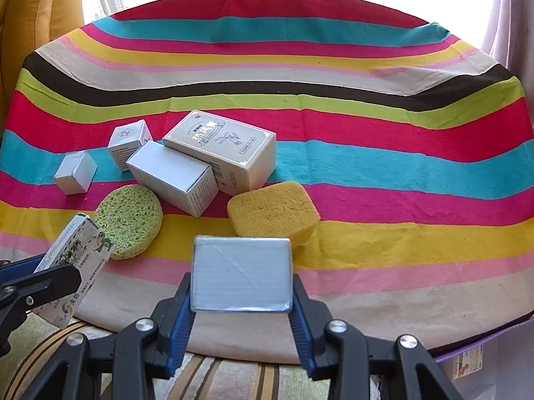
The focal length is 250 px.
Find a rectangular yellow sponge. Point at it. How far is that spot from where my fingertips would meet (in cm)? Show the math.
Where the fingertips would meet: at (244, 282), depth ≈ 12.9 cm
Rectangular yellow sponge: at (281, 209), depth ≈ 18.8 cm
Forward = object depth - fingertip depth = 18.8 - 12.9 = 5.9 cm
Right of the fingertips ≈ 2.9 cm
Down from the fingertips ≈ -4.1 cm
Straight-line distance = √(forward² + right² + down²) = √(5.9² + 2.9² + (-4.1)²) = 7.7 cm
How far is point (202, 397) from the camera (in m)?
0.12
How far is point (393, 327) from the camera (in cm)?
15.8
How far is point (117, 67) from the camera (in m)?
0.39
